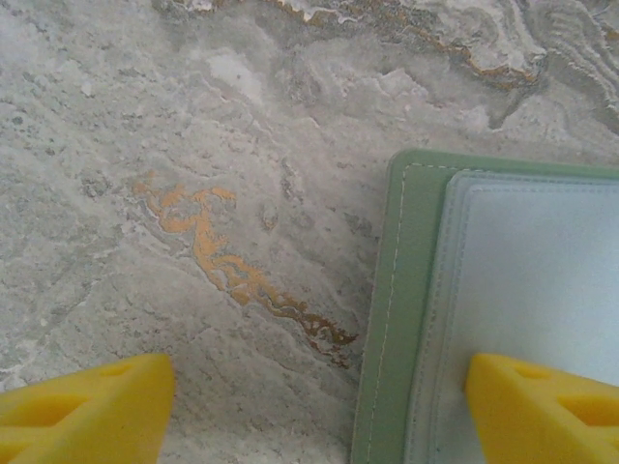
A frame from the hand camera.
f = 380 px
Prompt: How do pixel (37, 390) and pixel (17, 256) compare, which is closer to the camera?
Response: pixel (37, 390)

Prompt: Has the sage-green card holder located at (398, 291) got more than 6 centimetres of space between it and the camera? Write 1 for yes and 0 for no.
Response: 1

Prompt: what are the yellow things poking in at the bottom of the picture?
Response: they look like the gripper's own fingers.

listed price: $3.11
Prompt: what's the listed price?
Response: the listed price is $3.11.

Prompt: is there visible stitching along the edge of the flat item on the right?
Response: yes, there is

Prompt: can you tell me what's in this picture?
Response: a green and pale grey stitched item, maybe a card holder or wallet, lies on a grey marble-look surface with gold veins, with two yellow gripper fingers at the bottom.

